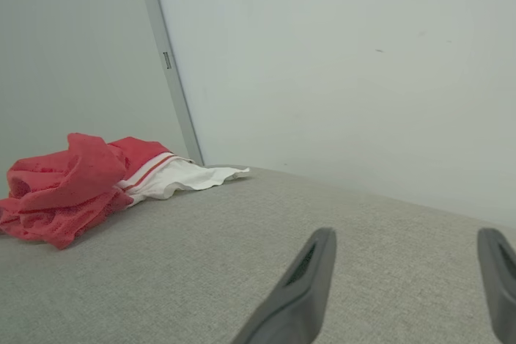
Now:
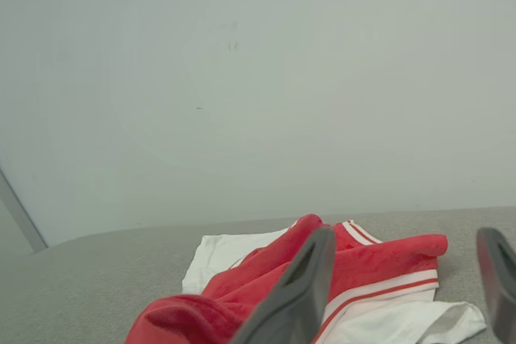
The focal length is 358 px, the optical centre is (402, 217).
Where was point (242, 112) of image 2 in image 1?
[428, 65]
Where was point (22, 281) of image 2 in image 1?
[155, 201]
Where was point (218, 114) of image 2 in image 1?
[399, 61]
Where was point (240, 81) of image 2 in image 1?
[438, 25]
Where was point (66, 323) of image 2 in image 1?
[169, 283]
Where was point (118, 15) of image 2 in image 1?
out of view
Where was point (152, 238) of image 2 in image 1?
[294, 191]
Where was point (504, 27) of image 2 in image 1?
out of view
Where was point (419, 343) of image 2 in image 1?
out of view
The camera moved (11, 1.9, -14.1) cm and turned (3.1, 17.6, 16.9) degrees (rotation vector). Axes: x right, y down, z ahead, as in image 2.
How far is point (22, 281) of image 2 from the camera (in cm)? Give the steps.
Match in image 1: (155, 201)
Lens distortion: too large to triangulate
Depth: about 46.0 cm
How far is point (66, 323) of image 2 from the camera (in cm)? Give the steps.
Match in image 1: (169, 283)
Lens distortion: too large to triangulate
Depth: about 34.8 cm
